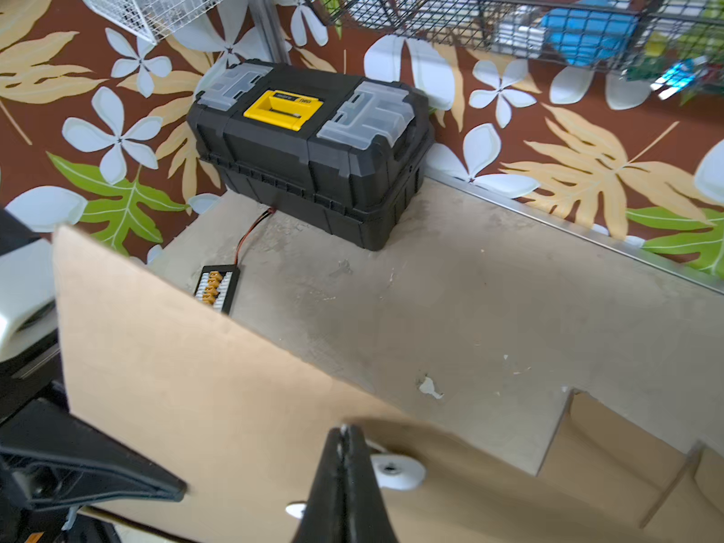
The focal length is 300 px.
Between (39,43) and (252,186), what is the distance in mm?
327

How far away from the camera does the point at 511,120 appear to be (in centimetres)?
49.0

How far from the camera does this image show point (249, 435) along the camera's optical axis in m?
0.110

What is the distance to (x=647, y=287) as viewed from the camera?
45.7 centimetres

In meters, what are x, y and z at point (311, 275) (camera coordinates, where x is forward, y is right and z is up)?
(0.527, -0.090, -0.006)

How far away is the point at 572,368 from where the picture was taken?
412 millimetres

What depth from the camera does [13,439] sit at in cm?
11.7

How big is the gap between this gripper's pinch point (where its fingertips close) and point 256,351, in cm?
3.9

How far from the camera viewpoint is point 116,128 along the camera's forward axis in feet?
1.622

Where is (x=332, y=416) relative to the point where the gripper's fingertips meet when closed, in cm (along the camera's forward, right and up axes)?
(0.0, -0.3, 0.8)

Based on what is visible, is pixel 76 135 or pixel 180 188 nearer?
pixel 76 135

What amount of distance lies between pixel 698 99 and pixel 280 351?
0.513 m

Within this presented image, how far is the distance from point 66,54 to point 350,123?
1.380ft

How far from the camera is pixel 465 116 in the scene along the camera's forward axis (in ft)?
1.744

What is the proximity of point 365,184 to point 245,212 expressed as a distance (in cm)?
33.1

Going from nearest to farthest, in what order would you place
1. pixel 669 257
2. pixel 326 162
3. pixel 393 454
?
pixel 393 454
pixel 326 162
pixel 669 257

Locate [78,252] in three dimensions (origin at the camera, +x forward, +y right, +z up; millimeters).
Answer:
(74, -74, 5)

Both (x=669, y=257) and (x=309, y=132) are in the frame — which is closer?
(x=309, y=132)

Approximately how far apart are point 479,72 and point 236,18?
18.79 inches

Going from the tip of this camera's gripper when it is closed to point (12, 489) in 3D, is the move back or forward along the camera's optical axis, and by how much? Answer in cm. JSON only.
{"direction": "forward", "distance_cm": 3.5}

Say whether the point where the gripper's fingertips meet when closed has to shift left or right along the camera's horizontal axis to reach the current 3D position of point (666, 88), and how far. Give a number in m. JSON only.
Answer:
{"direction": "right", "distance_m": 0.240}

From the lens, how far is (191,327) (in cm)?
8.3

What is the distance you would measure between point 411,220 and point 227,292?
34.8cm

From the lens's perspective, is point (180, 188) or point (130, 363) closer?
point (130, 363)

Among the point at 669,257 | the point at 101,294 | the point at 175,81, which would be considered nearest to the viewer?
the point at 101,294

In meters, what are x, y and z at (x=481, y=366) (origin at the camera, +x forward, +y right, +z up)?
(0.424, 0.159, -0.120)

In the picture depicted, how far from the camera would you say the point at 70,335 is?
91 mm
